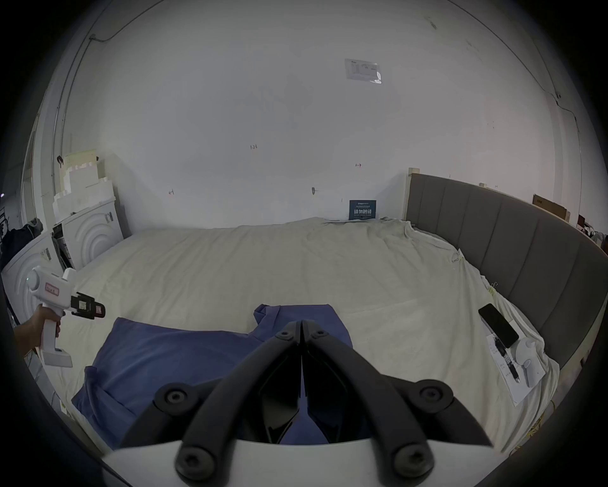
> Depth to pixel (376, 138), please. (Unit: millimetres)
About 917 millimeters.
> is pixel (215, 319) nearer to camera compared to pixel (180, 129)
Yes.
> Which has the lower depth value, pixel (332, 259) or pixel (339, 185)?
Pixel (332, 259).
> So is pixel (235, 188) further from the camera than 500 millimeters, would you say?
Yes.
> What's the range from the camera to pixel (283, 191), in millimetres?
About 1050 millimeters.
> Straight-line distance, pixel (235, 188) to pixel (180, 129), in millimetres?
About 600 millimeters.
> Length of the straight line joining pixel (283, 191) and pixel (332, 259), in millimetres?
About 604 millimeters.
